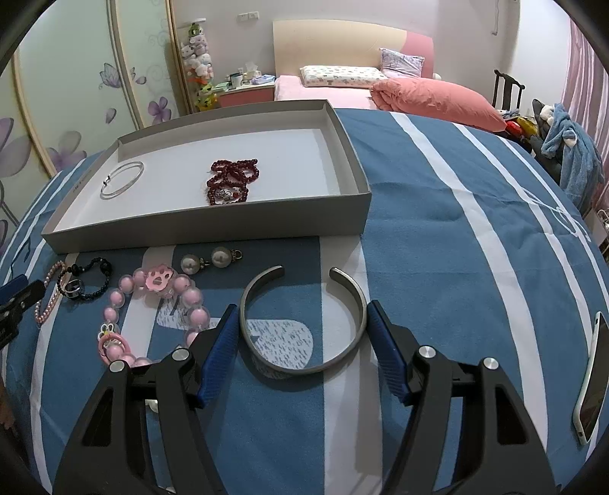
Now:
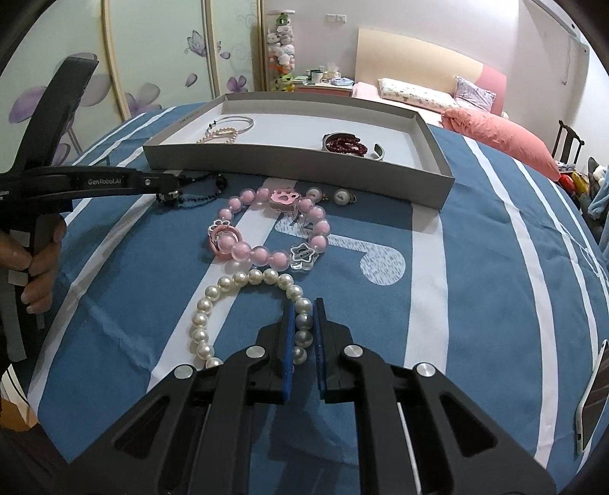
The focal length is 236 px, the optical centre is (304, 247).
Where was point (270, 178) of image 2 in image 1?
[151, 248]
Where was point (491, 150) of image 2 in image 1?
[427, 121]
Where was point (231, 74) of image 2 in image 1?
[151, 98]
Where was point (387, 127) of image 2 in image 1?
[296, 127]
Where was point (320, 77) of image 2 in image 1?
[240, 79]
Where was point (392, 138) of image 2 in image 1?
[300, 142]
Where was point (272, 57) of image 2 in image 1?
[189, 71]
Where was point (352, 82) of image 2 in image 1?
[274, 77]
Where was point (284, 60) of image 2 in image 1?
[202, 70]
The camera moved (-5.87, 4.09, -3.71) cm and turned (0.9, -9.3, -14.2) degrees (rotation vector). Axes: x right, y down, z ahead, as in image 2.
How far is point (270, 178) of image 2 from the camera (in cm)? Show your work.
In image 1: (151, 248)
Lens distortion: too large to triangulate
Depth by eye ~ 20.8 cm
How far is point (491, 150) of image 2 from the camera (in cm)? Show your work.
In image 1: (427, 121)
Lens distortion: too large to triangulate
Depth by eye ~ 31.1 cm
